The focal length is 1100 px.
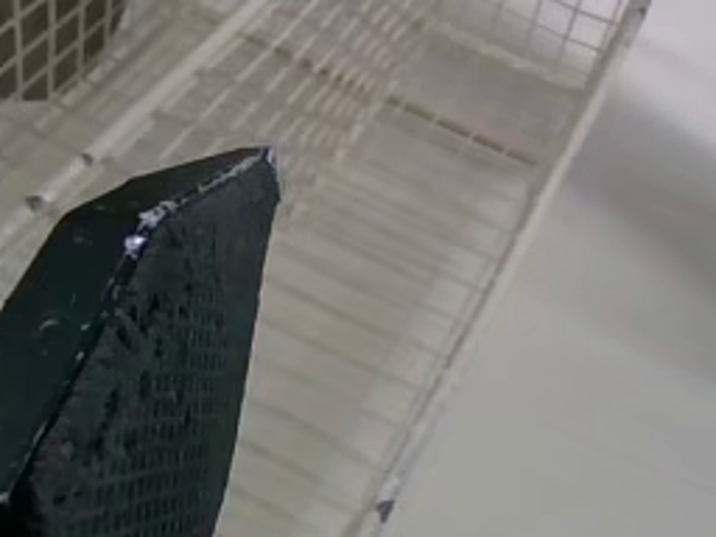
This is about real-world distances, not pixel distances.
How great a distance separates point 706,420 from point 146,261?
0.296 metres

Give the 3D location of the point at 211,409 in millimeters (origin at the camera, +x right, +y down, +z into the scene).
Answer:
(-11, 10, 88)

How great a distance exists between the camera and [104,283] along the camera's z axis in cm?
7.3

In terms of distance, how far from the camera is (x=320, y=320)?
344 mm

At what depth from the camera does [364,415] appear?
32.6cm

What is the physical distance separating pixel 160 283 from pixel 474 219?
1.005 feet

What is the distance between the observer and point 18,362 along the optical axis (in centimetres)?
6.9

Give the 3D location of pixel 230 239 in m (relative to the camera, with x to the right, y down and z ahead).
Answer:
(-0.010, -0.003, 0.092)

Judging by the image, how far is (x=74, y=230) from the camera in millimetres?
79

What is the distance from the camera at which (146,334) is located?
7.6 cm

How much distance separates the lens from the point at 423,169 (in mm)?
390

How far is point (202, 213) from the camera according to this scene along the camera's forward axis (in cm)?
8.5

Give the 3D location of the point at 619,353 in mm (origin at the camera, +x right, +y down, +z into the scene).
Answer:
(84, 27, 353)

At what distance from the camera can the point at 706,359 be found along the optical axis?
35.6 centimetres
